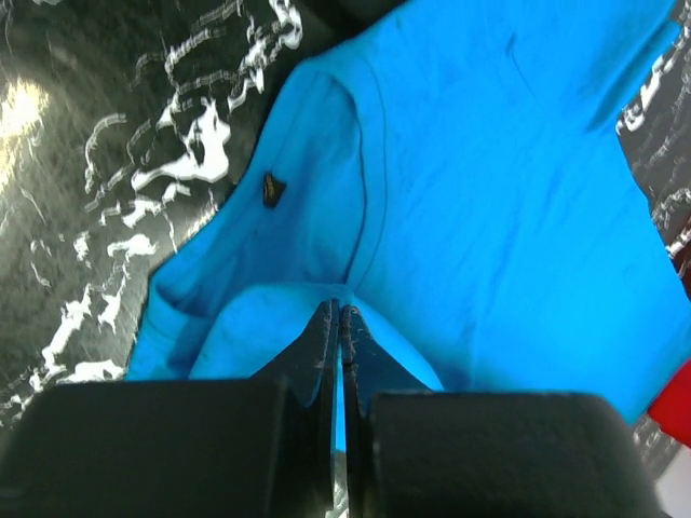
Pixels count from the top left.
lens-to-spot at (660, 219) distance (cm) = 42.7
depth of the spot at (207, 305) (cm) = 24.7
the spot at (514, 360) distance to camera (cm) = 39.7
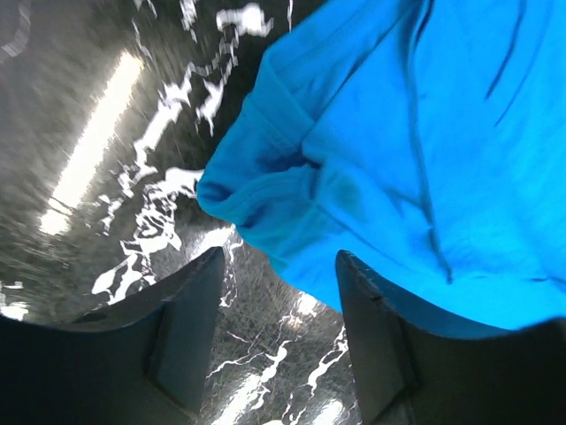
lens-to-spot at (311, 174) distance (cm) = 17.0
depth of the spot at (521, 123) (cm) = 19.4
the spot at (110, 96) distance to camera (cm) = 14.7
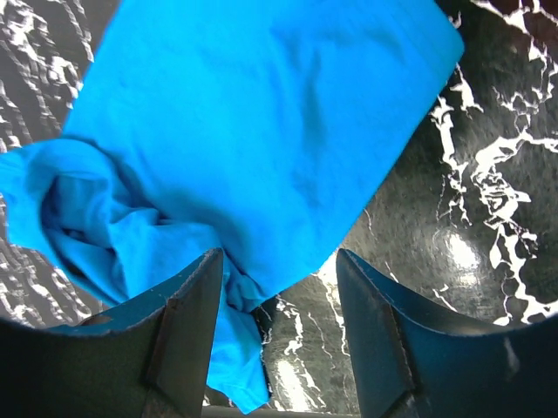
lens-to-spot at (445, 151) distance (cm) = 21.3
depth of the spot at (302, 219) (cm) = 25.1
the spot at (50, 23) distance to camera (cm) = 29.9
